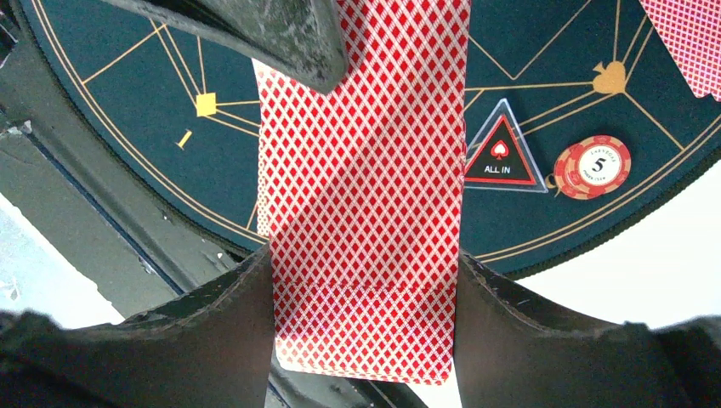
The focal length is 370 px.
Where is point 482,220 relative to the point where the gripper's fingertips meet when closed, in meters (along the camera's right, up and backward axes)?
(0.089, 0.006, -0.123)

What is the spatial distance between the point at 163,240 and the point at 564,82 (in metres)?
0.33

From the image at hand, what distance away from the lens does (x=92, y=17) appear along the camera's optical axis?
27.2cm

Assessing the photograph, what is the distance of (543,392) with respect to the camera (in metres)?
0.06

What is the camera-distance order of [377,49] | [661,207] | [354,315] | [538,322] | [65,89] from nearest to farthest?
[538,322] < [377,49] < [354,315] < [661,207] < [65,89]

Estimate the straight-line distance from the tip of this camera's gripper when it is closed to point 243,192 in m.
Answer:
0.17

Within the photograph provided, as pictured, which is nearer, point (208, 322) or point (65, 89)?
point (208, 322)

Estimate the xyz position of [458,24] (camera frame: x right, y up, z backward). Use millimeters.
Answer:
(26, 49, -99)

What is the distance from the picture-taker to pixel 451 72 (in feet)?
0.34

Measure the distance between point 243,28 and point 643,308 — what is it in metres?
0.33

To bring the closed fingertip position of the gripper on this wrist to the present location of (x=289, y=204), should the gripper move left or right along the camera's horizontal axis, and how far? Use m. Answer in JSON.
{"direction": "left", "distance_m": 0.023}

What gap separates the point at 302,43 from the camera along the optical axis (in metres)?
0.09

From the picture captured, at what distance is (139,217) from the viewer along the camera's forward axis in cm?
30.3

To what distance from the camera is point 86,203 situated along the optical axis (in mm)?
305

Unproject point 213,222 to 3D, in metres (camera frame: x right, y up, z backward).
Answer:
(-0.121, -0.014, -0.294)

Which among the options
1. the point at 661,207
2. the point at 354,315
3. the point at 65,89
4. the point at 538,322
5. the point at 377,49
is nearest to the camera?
the point at 538,322

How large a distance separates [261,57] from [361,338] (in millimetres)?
94

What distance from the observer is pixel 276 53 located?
94 millimetres

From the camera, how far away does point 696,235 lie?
262 millimetres

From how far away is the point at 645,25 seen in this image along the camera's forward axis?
0.774ft

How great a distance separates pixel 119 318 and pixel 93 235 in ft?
0.26

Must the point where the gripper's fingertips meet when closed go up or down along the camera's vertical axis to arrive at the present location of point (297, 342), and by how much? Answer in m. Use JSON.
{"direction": "down", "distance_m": 0.031}

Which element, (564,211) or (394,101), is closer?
(394,101)

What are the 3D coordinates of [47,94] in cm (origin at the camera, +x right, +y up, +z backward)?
(-25.3, 8.8, -29.0)

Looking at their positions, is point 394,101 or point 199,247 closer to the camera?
point 394,101

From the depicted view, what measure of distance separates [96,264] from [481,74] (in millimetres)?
351

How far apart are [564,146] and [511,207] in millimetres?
56
